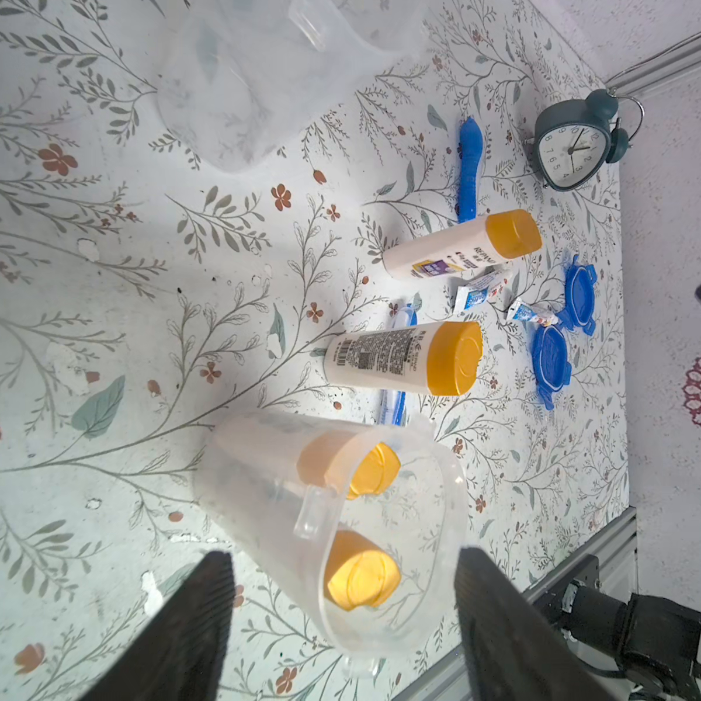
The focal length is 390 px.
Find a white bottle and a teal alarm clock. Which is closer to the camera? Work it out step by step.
White bottle: pixel (501, 237), depth: about 25.7 cm
Teal alarm clock: pixel (579, 142), depth: about 46.8 cm
Comparison: 25.7 < 46.8
Answer: white bottle
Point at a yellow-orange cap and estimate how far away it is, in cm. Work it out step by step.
Location: (458, 342)
Endpoints: (454, 322), (454, 395)
Size in pixels = 395 - 322 = 73 px
True size: about 3.8 cm
Depth = focal length * true size / size in pixels = 390 * 3.8 / 73 = 20.3 cm
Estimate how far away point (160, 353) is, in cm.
22.0
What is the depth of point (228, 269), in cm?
24.4
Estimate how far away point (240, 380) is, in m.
0.249
